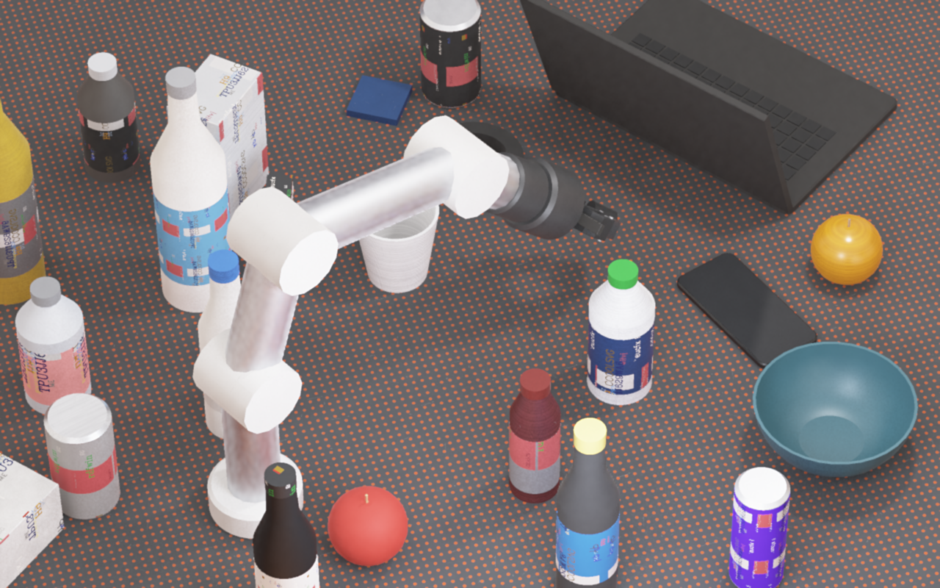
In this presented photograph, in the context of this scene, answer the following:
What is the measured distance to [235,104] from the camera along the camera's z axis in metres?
3.933

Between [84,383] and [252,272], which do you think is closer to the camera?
[252,272]

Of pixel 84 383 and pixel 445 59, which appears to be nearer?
pixel 84 383

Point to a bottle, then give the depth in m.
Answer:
[188,196], 3.823 m

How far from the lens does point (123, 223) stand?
158.99 inches

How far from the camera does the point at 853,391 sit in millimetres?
3841

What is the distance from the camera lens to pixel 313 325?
3.933 metres

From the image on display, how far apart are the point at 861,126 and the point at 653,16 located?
0.283m

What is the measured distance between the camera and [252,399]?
358.4 cm

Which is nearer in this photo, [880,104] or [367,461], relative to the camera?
[367,461]

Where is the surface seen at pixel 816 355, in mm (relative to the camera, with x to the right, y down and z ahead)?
(352, 62, 3834)

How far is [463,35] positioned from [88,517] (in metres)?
0.705

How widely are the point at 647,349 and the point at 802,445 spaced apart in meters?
0.183

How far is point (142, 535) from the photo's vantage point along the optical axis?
3.740 m

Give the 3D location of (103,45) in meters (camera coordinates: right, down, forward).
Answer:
(-0.411, -0.278, 4.230)

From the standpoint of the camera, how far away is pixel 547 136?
13.535ft

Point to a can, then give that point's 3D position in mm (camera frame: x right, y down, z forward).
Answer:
(82, 455), at (-377, 157, 3680)

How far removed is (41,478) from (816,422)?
0.784m

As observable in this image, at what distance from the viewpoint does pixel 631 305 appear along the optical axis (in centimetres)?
376.7
